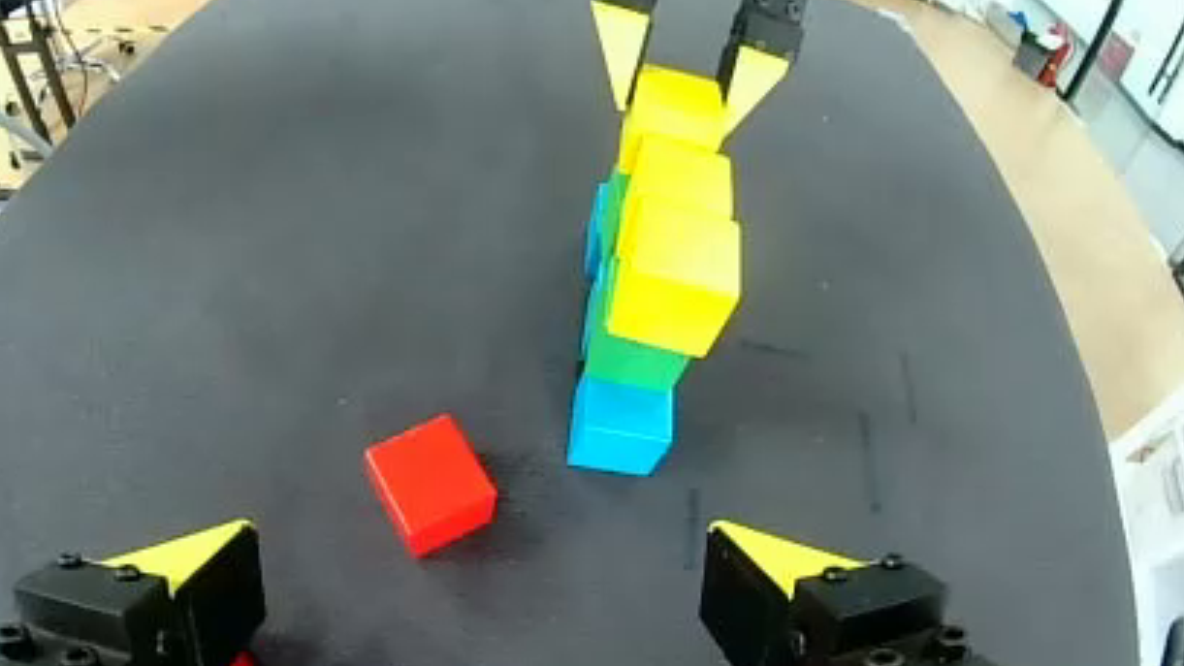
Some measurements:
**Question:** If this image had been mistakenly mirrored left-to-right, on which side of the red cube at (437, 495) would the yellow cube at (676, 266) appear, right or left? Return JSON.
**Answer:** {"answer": "left"}

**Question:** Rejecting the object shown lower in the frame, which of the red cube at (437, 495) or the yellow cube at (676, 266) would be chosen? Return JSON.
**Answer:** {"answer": "the yellow cube"}

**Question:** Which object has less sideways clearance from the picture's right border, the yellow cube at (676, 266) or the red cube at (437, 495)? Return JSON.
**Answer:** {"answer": "the yellow cube"}

